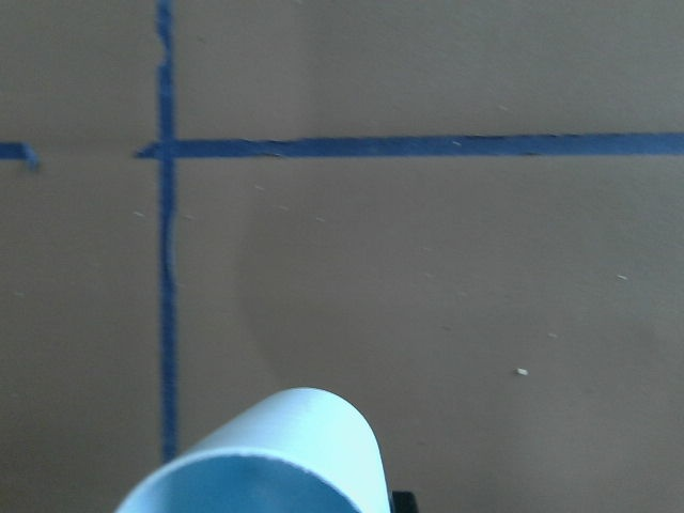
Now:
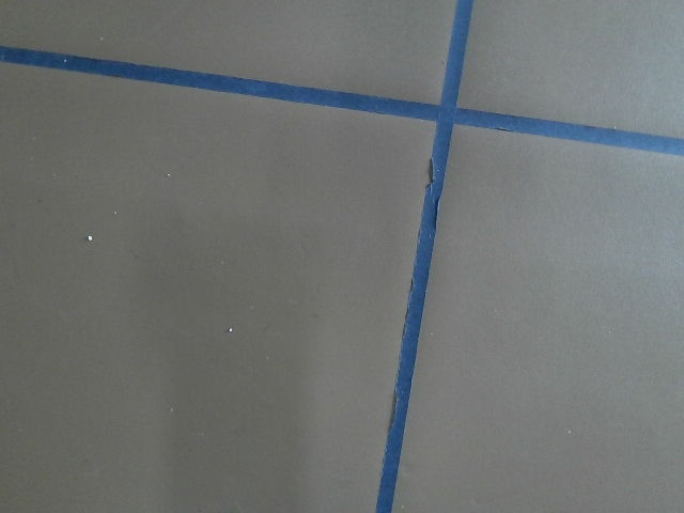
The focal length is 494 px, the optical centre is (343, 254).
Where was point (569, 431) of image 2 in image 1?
out of view
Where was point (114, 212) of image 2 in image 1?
[551, 333]
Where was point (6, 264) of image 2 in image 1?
[412, 414]
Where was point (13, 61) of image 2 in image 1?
[392, 158]
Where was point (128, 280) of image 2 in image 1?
[581, 422]
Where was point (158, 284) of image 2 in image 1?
[624, 424]
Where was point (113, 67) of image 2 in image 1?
[529, 146]
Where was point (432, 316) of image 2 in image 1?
out of view
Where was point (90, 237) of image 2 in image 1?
[522, 370]
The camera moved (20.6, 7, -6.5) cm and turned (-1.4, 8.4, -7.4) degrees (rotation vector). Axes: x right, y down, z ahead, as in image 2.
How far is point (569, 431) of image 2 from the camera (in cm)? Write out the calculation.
In image 1: out of view, so can't triangulate
Depth by eye ≈ 31.6 cm
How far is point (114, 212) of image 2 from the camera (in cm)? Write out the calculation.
In image 1: (551, 333)
Lens distortion: small
Without the rotation = (551, 333) rotated by (1.4, -8.4, 7.4) degrees = (459, 338)
Parallax in x = 459 − 114 = 345 px
Pixels from centre = 459 − 343 = 116 px
Depth = (focal length × move right − pixels from centre × move ahead) / parallax = (494 × 20.6 − 116 × (-6.5)) / 345 = (10176.4 − (-754)) / 345 = 10930.4 / 345 = 31.7 cm
